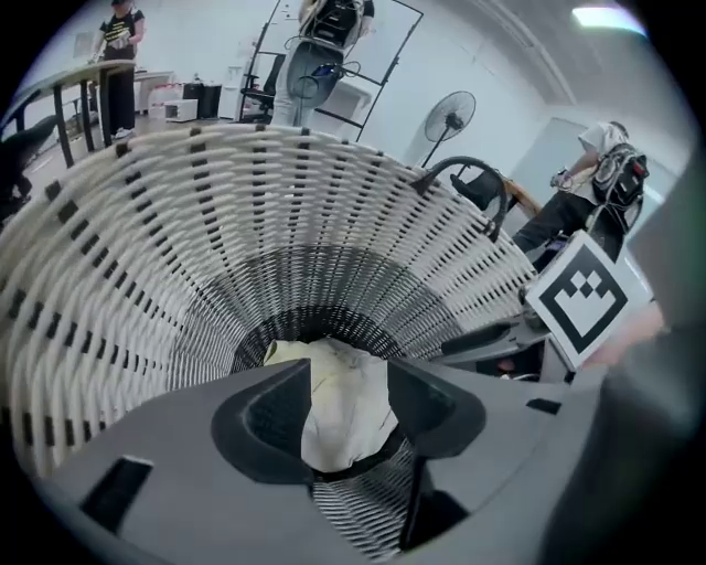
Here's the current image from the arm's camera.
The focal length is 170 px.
Find the distance between the garment located at (348, 425) and the camera. Give it in millimetres. Digits only. -> 257
From this vantage point, how far off is the spot at pixel (376, 251)? Give it in millimetres. Digits only. -> 248
Distance of the spot at pixel (278, 356) from camera < 200 millimetres? -> Nope
depth from camera for the spot at pixel (372, 297)
Give it in millimetres. Digits only. -> 309
Report the depth value at the spot at pixel (368, 131). Give it in millimetres. Digits only. -> 1798
Compute the depth of the spot at pixel (307, 205) in camera coordinates. Give it in millimetres. Digits only. -> 163
Depth reading at the spot at pixel (353, 416)? Give it in millimetres. Digits only. -> 274
